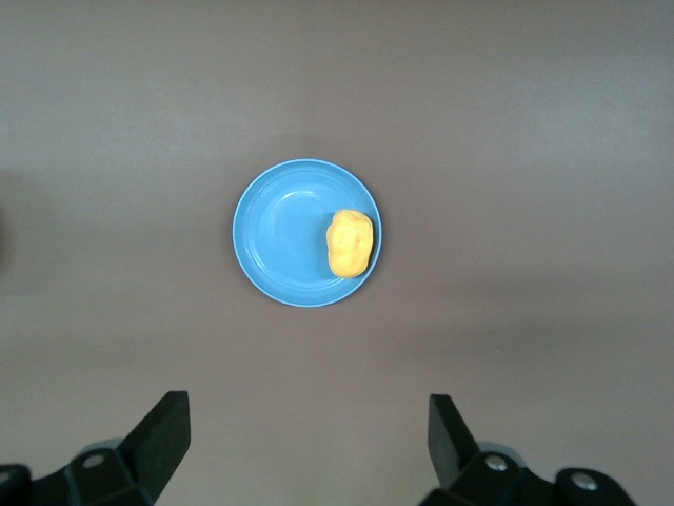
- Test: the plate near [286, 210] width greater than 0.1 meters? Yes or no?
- yes
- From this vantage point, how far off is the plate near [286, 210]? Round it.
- 22 inches
